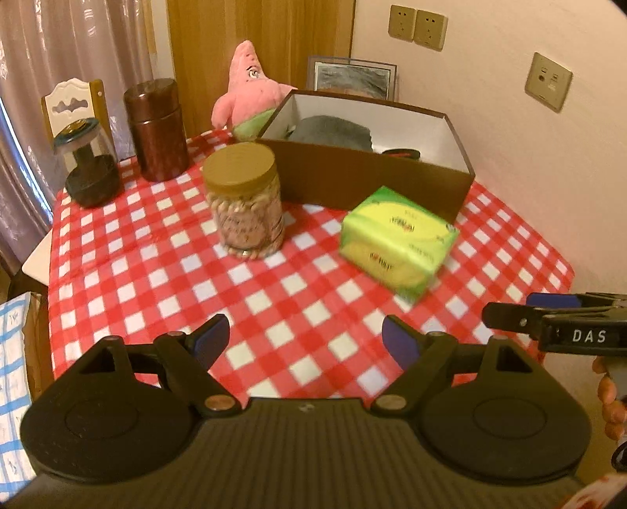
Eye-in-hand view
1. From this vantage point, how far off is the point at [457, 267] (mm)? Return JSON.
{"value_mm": 410}
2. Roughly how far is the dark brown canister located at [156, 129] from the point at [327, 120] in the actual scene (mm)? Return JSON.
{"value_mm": 332}
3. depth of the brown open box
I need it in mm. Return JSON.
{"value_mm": 419}
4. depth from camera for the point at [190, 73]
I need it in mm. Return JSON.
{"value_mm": 544}
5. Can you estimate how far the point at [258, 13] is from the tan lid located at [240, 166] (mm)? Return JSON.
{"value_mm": 487}
